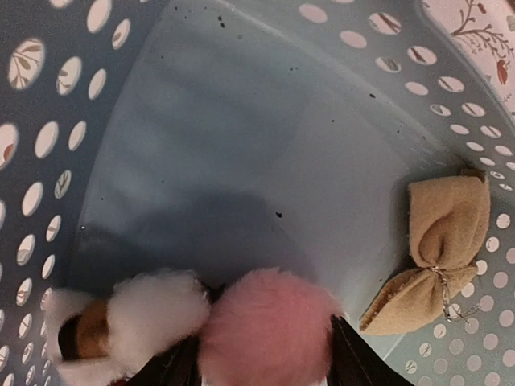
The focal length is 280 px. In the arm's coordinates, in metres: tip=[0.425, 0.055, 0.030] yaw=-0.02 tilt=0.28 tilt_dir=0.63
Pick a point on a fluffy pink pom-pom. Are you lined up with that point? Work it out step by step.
Fluffy pink pom-pom: pixel (269, 330)
Spot straight below the gripper: (262, 331)
Error right in the picture ≈ -0.001 m
Error up in the picture ≈ 0.015 m
Picture right, in the arm's axes = (cos(yaw), sin(yaw)) = (cos(-0.02), sin(-0.02)) = (1.000, -0.020)
Picture up, in the arm's axes = (-sin(yaw), cos(yaw)) = (0.020, 1.000)
Move = error right × picture right + error up × picture up = -0.001 × (1.000, -0.020) + 0.015 × (0.020, 1.000) = (-0.001, 0.015) m
Target = tip + move = (0.425, 0.055) + (-0.001, 0.015) = (0.424, 0.070) m
Length of the move = √((-0.001)² + 0.015²) = 0.015 m
Lined up (within 0.02 m)? 0.015 < 0.02, so yes
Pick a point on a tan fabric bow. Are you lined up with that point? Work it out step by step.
Tan fabric bow: pixel (442, 257)
Spot straight below the gripper: (262, 331)
Error right in the picture ≈ 0.089 m
Error up in the picture ≈ 0.014 m
Picture right, in the arm's axes = (cos(yaw), sin(yaw)) = (cos(-0.02), sin(-0.02)) = (1.000, -0.020)
Picture up, in the arm's axes = (-sin(yaw), cos(yaw)) = (0.020, 1.000)
Move = error right × picture right + error up × picture up = 0.089 × (1.000, -0.020) + 0.014 × (0.020, 1.000) = (0.089, 0.012) m
Target = tip + move = (0.425, 0.055) + (0.089, 0.012) = (0.514, 0.067) m
Length of the move = √(0.089² + 0.012²) = 0.090 m
Lined up (within 0.02 m)? 0.090 ≥ 0.02, so no
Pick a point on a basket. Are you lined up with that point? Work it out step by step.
Basket: pixel (48, 161)
Spot straight below the gripper: (262, 331)
Error right in the picture ≈ -0.053 m
Error up in the picture ≈ 0.070 m
Picture right, in the arm's axes = (cos(yaw), sin(yaw)) = (cos(-0.02), sin(-0.02)) = (1.000, -0.020)
Picture up, in the arm's axes = (-sin(yaw), cos(yaw)) = (0.020, 1.000)
Move = error right × picture right + error up × picture up = -0.053 × (1.000, -0.020) + 0.070 × (0.020, 1.000) = (-0.052, 0.071) m
Target = tip + move = (0.425, 0.055) + (-0.052, 0.071) = (0.373, 0.126) m
Length of the move = √((-0.052)² + 0.071²) = 0.088 m
Lined up (within 0.02 m)? 0.088 ≥ 0.02, so no
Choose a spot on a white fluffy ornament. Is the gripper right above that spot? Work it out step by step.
White fluffy ornament: pixel (154, 314)
Spot straight below the gripper: (262, 331)
Error right in the picture ≈ -0.034 m
Error up in the picture ≈ 0.022 m
Picture right, in the arm's axes = (cos(yaw), sin(yaw)) = (cos(-0.02), sin(-0.02)) = (1.000, -0.020)
Picture up, in the arm's axes = (-sin(yaw), cos(yaw)) = (0.020, 1.000)
Move = error right × picture right + error up × picture up = -0.034 × (1.000, -0.020) + 0.022 × (0.020, 1.000) = (-0.034, 0.023) m
Target = tip + move = (0.425, 0.055) + (-0.034, 0.023) = (0.391, 0.078) m
Length of the move = √((-0.034)² + 0.023²) = 0.041 m
Lined up (within 0.02 m)? 0.041 ≥ 0.02, so no
